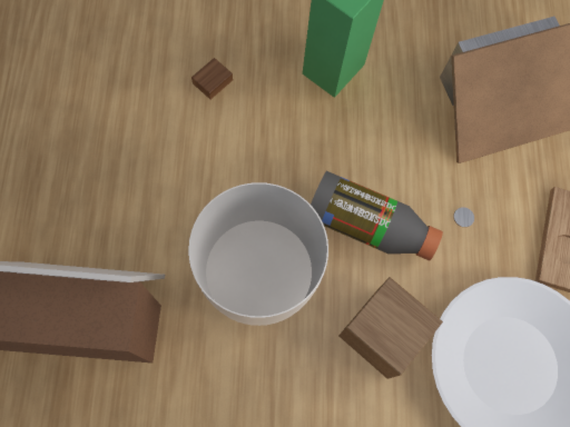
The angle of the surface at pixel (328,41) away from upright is 0 degrees.
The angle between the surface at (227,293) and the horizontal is 0 degrees.
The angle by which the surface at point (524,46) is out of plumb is 43 degrees.
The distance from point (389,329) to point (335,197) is 125 millimetres.
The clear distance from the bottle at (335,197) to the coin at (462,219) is 33 millimetres.
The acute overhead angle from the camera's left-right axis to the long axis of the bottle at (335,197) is 24 degrees.
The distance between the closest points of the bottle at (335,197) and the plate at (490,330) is 39 millimetres.
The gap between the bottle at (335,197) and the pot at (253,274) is 11 millimetres.
